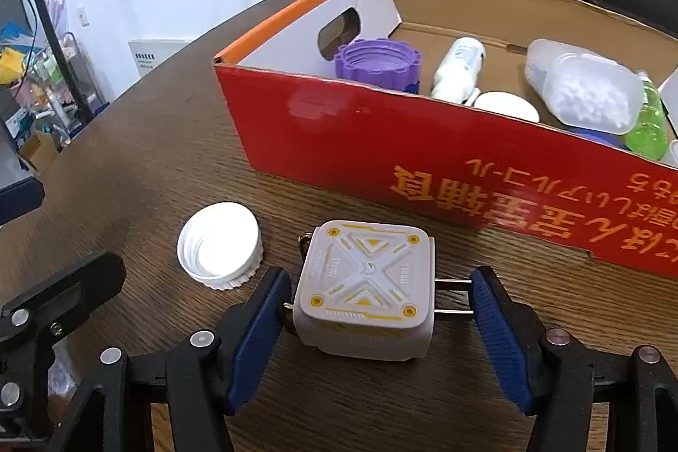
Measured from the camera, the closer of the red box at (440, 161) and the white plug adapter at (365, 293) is the white plug adapter.
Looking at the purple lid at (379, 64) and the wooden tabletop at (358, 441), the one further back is the purple lid.
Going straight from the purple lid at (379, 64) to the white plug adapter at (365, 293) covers 14.3 cm.
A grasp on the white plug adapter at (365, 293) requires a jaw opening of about 4.1 cm.
